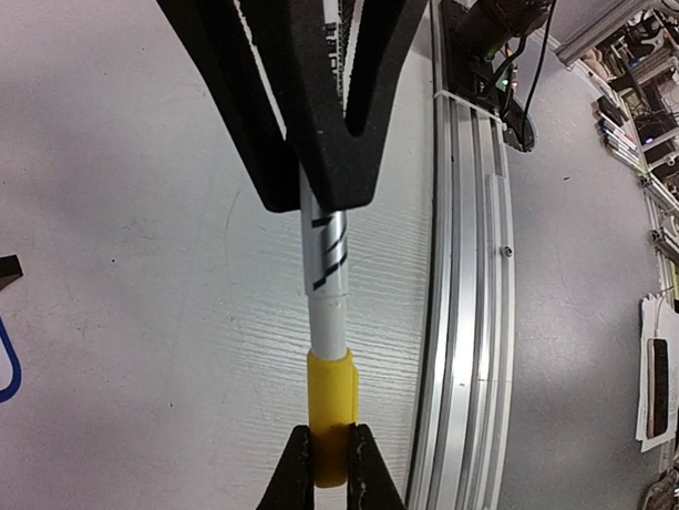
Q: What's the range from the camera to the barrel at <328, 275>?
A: 8.0 cm
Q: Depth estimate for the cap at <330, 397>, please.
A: 8.4 cm
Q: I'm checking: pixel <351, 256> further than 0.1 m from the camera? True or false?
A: true
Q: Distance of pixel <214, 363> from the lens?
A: 23.1 cm
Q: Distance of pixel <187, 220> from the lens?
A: 24.9 cm
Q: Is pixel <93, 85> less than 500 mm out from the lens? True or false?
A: true
